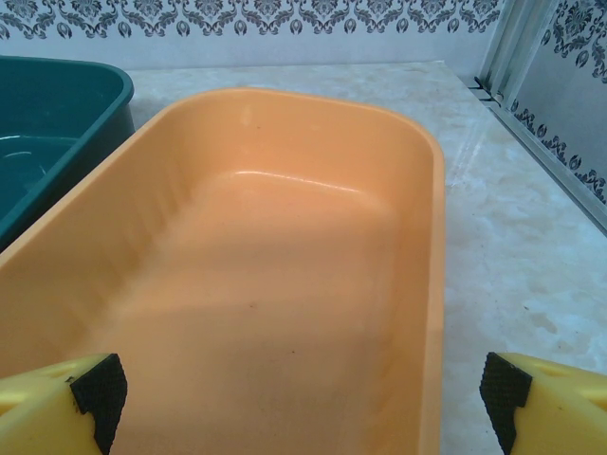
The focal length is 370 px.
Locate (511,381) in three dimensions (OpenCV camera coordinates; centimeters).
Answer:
(4.6, 3.3, 8.2)

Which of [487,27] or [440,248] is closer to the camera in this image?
[440,248]

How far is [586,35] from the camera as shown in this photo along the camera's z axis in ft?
1.151

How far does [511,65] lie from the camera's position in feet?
1.421

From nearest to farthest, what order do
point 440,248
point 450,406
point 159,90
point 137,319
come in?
point 440,248 → point 450,406 → point 137,319 → point 159,90

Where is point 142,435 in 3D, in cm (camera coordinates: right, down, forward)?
(-6.8, 8.6, 15.6)

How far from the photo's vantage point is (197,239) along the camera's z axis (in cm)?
23.2

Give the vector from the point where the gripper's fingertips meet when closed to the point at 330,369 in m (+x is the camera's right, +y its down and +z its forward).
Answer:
(0.012, 0.030, 0.084)

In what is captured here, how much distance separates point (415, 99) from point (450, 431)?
318 mm

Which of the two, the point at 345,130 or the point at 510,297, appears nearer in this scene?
the point at 510,297

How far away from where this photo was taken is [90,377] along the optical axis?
3.10 inches

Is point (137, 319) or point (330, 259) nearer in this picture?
point (137, 319)

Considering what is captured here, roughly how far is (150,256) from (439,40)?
404 mm

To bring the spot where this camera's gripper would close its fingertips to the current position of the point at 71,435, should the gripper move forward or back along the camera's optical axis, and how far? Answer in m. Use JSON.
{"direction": "back", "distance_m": 0.021}

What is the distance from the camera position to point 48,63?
0.263 meters

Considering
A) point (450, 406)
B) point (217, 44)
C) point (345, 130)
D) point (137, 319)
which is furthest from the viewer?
point (217, 44)

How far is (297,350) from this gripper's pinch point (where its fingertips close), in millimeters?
94

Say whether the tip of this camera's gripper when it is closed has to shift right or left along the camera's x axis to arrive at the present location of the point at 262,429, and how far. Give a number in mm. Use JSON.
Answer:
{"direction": "left", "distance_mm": 18}

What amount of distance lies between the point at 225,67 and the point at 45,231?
0.328 metres

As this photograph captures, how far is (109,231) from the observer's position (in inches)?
7.37

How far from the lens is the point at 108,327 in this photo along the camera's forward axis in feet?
0.617

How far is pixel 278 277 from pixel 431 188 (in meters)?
0.096

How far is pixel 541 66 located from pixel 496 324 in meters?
0.349

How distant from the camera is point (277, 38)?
1.342 feet

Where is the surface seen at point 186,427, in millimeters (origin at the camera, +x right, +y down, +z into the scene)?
(-50, 84, 158)

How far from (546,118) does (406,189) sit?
283mm

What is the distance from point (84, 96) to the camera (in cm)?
27.2
